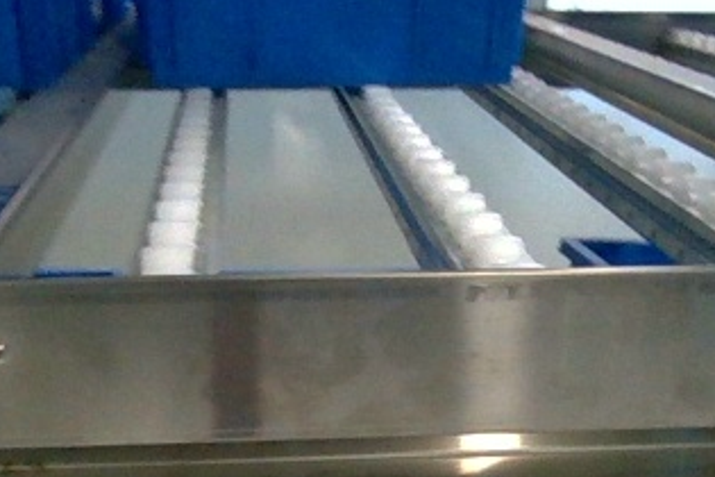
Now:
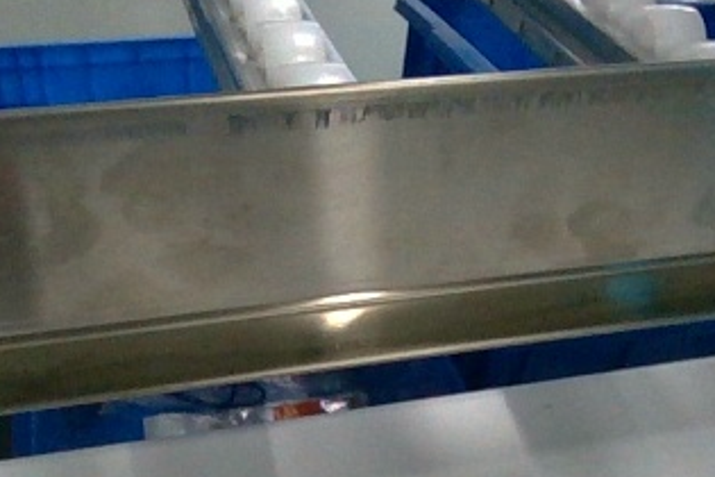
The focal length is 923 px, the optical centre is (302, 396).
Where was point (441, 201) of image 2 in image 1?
[624, 361]
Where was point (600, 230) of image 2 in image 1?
out of view
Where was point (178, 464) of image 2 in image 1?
out of view
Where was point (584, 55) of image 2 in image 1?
out of view
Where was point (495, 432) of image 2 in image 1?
out of view
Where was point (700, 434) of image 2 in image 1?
out of view
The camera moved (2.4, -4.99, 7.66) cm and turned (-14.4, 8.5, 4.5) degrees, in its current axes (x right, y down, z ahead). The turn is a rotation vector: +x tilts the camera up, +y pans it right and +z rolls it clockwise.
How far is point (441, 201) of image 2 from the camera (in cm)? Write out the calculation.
Match in image 1: (624, 361)
Lens distortion: small
Corrected for the turn = (624, 361) rotated by (14.4, -8.5, -4.5) degrees = (474, 107)
Shift in y = 107 − 201 = -94 px
Pixels from centre = 107 − 396 = -289 px
Depth = (focal length × move down − pixels from centre × move ahead) / shift = (923 × (-4.99) − (-289) × 7.66) / (-94) = (-4605.77 − (-2213.74)) / (-94) = -2392.03 / (-94) = 25.4 cm
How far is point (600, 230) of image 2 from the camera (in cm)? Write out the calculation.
Match in image 1: out of view, so can't triangulate
Depth ≈ 28.4 cm
